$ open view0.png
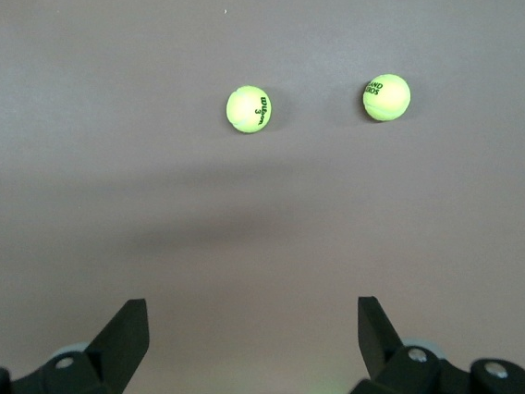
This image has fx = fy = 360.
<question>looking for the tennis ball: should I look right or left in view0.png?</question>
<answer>Right.</answer>
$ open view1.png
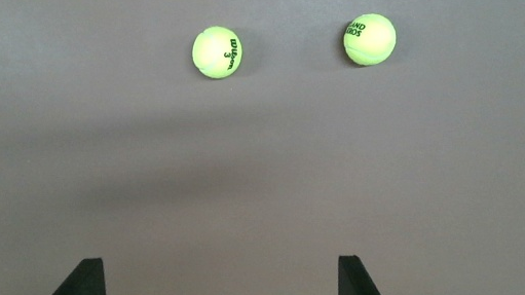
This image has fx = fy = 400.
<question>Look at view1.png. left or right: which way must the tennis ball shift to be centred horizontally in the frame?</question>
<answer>Left.</answer>
